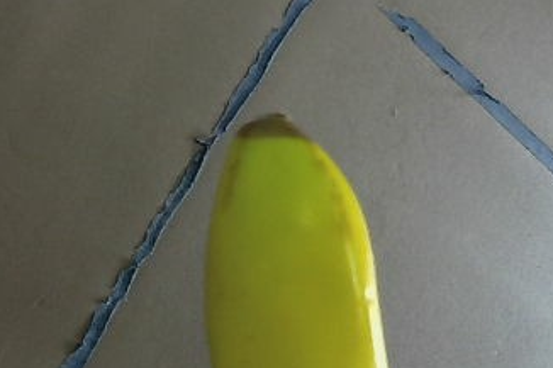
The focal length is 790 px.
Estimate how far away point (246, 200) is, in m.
0.139
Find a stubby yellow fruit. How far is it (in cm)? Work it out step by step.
Pixel: (296, 343)
Opposite edges: (207, 328), (379, 308)
Apparent span = √((379 - 207)² + (328 - 308)²) = 173 px
True span ≈ 3.0 cm
Distance = focal length · true span / apparent span = 790 · 3.0 / 173 = 13.7 cm
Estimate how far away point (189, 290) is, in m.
0.357
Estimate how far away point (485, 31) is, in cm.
43.4
